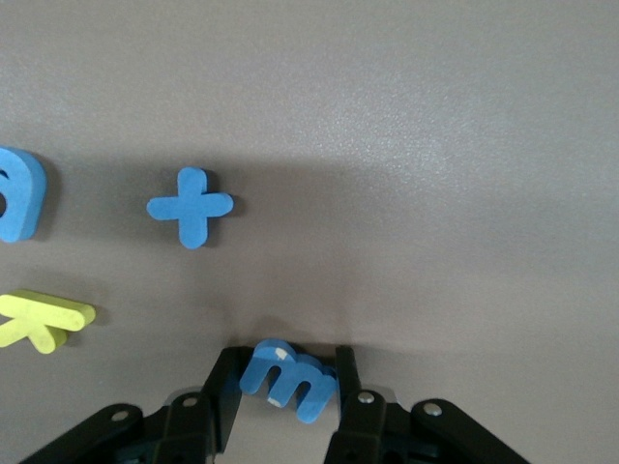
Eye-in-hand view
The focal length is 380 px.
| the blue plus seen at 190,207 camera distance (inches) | 5 |
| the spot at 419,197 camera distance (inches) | 6 |
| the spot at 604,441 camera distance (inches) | 6 |
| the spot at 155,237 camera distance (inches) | 6 |
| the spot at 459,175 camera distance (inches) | 6 |
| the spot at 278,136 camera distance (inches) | 5 |
